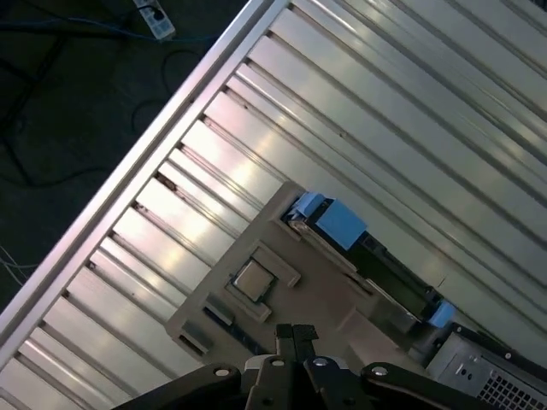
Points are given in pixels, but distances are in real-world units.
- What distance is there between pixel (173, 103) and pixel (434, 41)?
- 30.1 centimetres
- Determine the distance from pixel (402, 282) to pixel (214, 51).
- 30.7 centimetres
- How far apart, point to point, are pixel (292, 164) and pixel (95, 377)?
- 31.0 centimetres
